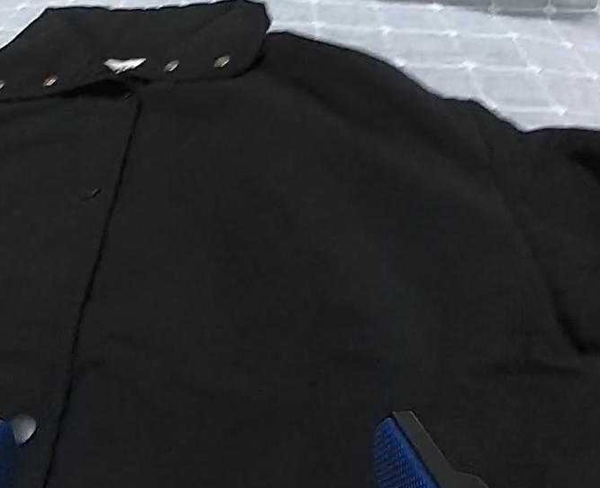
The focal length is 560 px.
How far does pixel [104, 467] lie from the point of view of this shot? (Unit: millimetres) 197 millimetres
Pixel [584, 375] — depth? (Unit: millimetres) 236 millimetres
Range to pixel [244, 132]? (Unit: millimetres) 347 millimetres
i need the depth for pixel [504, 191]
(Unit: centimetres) 31.2 centimetres
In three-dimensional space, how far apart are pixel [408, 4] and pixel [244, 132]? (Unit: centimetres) 33.1 centimetres
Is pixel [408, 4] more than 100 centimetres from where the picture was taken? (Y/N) N
